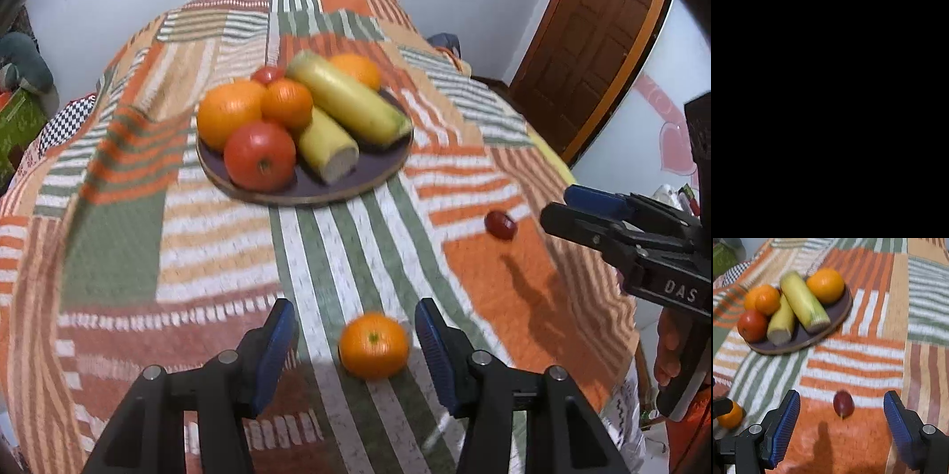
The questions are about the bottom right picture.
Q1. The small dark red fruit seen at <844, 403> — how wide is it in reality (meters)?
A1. 0.020

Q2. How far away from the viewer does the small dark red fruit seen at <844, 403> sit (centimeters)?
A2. 16.9

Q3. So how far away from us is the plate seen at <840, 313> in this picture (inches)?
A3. 10.0

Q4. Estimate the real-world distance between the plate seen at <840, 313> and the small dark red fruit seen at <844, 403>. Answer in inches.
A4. 5.3

